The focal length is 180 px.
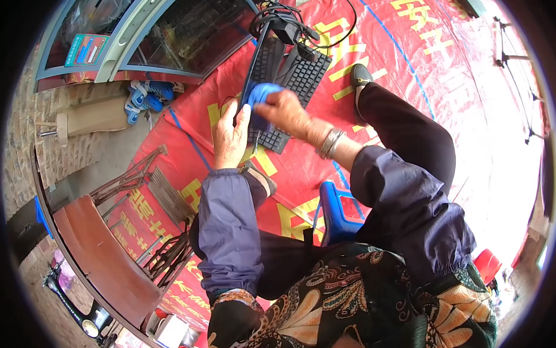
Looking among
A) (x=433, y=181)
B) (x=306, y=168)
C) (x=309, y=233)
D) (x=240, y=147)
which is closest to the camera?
(x=433, y=181)

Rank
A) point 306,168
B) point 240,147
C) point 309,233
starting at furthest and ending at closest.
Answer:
point 306,168 > point 309,233 > point 240,147

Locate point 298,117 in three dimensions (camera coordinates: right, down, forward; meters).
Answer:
(0.033, -0.093, 0.289)

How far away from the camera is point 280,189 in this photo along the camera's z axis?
31.31 inches

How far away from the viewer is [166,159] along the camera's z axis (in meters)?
0.865

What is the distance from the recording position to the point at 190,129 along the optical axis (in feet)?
2.498

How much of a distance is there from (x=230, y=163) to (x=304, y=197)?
0.540m

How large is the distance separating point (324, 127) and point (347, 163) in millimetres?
66

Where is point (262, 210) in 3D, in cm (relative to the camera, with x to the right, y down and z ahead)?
(-7.3, 16.7, 82.9)

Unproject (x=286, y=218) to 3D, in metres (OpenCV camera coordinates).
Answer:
(0.040, 0.216, 0.858)

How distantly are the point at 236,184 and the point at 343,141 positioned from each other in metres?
0.184

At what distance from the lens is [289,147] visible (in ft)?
2.383

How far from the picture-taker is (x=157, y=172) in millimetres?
830

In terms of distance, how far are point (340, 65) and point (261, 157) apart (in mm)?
501

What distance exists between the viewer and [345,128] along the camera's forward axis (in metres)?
0.654

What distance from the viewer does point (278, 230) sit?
2.806 feet

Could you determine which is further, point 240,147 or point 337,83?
point 337,83

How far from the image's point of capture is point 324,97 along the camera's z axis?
2.085 ft

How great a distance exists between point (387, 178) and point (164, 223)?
135.2cm

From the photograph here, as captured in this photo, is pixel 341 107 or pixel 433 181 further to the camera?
pixel 341 107

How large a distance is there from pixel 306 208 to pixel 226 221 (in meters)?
0.562

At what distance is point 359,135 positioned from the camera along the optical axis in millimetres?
657

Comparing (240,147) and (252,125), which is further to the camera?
(252,125)
